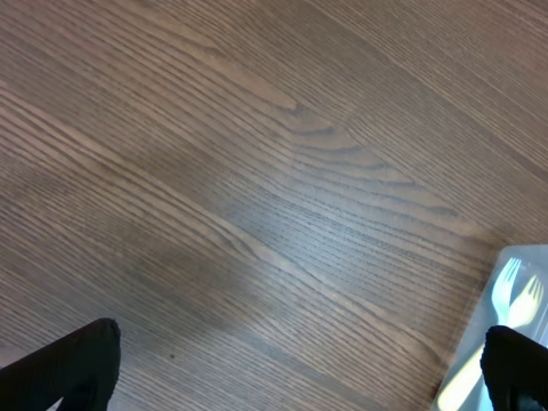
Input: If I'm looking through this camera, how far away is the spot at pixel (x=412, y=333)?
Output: Estimated at 0.332 meters.
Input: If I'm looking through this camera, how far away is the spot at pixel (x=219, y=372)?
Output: Estimated at 0.306 meters.
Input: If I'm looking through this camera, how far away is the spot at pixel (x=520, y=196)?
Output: Estimated at 0.357 meters.
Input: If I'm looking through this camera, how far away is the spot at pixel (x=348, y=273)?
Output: Estimated at 0.327 meters.
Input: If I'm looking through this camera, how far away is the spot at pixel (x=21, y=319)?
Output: Estimated at 0.290 meters.
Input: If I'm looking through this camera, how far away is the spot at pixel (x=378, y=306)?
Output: Estimated at 0.329 meters.
